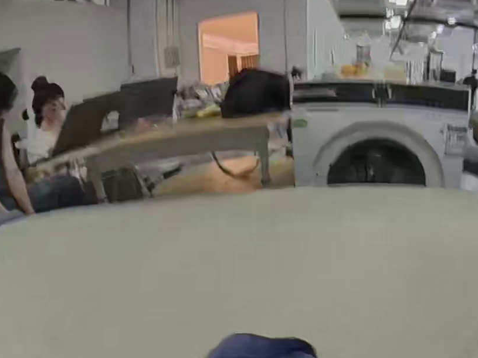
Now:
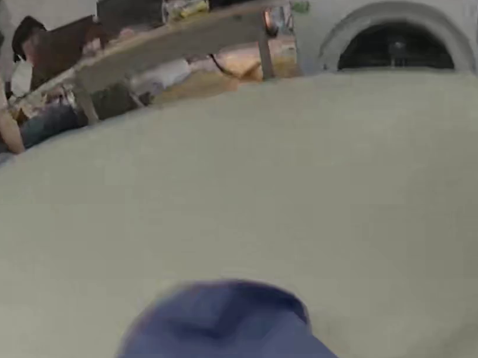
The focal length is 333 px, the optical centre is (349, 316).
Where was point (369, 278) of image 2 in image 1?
[377, 343]
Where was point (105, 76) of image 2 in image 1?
[120, 160]
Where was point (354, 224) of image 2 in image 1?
[363, 309]
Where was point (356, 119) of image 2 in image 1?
[353, 230]
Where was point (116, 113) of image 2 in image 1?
[122, 194]
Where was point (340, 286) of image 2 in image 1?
[359, 348]
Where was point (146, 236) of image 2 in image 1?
[204, 308]
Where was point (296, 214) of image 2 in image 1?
[321, 301]
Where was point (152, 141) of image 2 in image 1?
[184, 231]
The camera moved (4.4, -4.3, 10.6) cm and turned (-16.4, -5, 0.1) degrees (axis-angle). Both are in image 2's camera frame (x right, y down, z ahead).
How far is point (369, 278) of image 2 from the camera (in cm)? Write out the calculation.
Same point in image 1: (377, 343)
Lens distortion: small
Without the rotation = (377, 343) rotated by (16.4, 5, -0.1) degrees = (408, 246)
Shift in x = 408 - 369 = 39 px
Pixels from centre = 408 - 349 = 59 px
Depth = (focal length · move right - pixels from centre · move ahead) / shift = (333 · 4.4 - 59 · 10.6) / 39 = (1465.2 - 625.4) / 39 = 839.8 / 39 = 21.5 cm
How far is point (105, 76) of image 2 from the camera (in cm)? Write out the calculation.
Same point in image 1: (120, 160)
Lens distortion: too large to triangulate
Depth ≈ 69.3 cm
